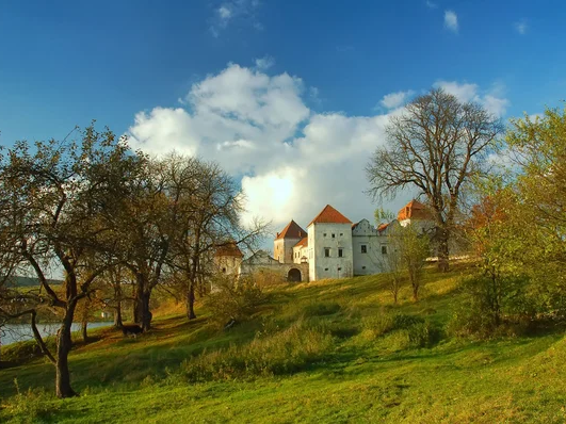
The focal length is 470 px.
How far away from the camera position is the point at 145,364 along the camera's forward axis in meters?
18.7

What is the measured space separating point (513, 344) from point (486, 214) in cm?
1191

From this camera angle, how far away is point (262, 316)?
25.9m

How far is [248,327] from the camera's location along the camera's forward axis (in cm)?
2466

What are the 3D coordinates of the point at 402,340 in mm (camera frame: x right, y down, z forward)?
(3831, 4121, 14998)

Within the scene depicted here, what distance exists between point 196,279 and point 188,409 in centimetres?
1986

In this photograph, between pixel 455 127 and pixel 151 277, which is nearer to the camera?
pixel 151 277

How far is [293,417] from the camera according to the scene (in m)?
8.32

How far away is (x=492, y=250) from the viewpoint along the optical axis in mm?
12319

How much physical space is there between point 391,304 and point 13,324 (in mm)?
17186

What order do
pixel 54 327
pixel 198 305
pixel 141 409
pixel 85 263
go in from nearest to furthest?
1. pixel 141 409
2. pixel 85 263
3. pixel 54 327
4. pixel 198 305

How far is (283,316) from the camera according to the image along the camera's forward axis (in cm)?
2379

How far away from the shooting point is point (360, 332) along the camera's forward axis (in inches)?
686

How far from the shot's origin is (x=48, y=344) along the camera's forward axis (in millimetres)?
26473

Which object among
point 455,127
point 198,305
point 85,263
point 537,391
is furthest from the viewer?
point 198,305

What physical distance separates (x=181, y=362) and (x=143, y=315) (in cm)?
1476

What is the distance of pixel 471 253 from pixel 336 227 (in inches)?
1356

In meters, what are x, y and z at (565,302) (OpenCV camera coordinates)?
(8.56, 2.73, 14.02)

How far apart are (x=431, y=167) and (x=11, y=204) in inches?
1048

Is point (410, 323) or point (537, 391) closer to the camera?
point (537, 391)

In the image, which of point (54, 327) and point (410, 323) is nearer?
point (410, 323)

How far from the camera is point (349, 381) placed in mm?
11136

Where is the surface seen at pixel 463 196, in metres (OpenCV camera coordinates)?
(11.29, -0.97, 29.20)
